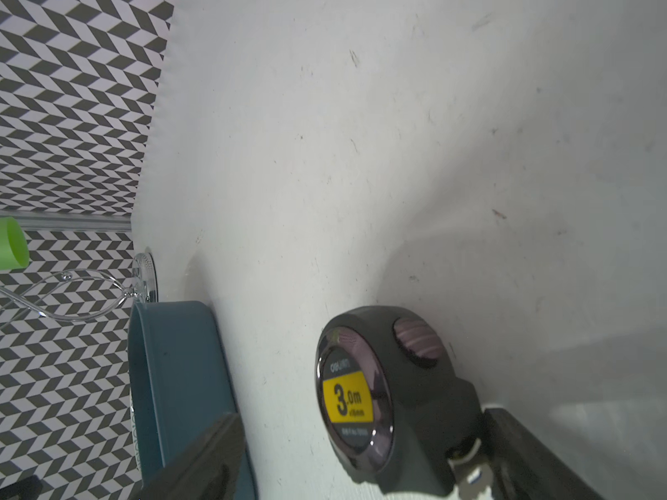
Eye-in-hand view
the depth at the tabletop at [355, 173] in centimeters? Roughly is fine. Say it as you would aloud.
Fourteen centimetres
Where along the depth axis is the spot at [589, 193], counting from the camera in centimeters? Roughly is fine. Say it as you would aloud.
Eight centimetres
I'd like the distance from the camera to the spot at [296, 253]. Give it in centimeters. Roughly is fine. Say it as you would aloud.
Eighteen centimetres
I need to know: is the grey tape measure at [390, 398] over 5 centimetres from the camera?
Yes
